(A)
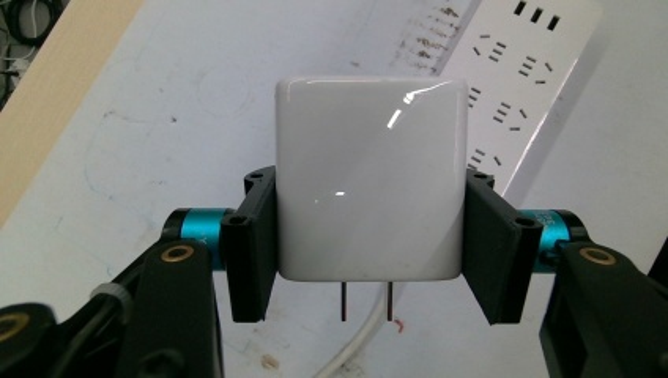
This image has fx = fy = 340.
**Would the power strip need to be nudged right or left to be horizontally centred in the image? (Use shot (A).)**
Left

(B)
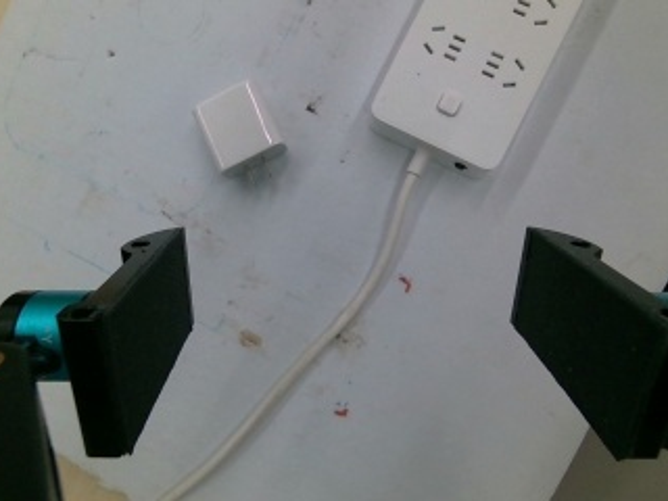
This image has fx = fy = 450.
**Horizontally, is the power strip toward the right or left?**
Right

